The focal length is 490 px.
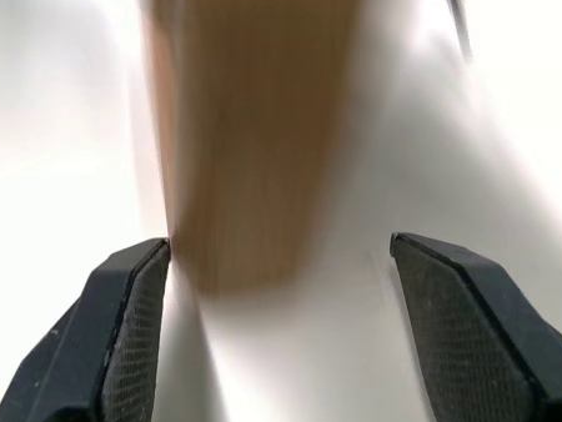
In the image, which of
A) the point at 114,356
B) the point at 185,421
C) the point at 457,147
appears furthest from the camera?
the point at 457,147

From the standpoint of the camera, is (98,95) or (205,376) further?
(98,95)

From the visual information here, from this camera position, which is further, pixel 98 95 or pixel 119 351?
pixel 98 95

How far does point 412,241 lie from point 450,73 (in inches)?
2.32

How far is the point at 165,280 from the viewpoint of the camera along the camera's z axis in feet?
0.312

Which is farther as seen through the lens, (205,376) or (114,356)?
(205,376)

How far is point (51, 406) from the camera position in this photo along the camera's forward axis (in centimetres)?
5.6

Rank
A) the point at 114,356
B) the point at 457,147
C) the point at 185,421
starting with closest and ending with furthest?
the point at 114,356 → the point at 185,421 → the point at 457,147

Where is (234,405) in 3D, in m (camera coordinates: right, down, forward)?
(-0.009, 0.037, 0.092)

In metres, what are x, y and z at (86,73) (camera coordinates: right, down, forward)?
(-0.060, -0.043, 0.147)

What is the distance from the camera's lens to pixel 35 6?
0.571 feet

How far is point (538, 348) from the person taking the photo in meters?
0.066

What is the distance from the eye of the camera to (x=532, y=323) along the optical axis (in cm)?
6.9

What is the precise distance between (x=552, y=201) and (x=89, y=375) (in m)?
0.115

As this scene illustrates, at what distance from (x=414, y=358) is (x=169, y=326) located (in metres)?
0.049

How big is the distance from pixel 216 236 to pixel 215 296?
0.013 m

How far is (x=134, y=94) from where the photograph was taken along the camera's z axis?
5.27 inches

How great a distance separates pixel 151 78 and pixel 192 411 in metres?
0.087

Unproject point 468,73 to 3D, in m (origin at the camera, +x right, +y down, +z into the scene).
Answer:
(0.051, -0.038, 0.140)

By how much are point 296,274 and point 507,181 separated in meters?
0.062

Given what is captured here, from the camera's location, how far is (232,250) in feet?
0.341

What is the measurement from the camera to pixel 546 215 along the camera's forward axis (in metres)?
0.124

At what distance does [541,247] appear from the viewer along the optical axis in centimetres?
11.7
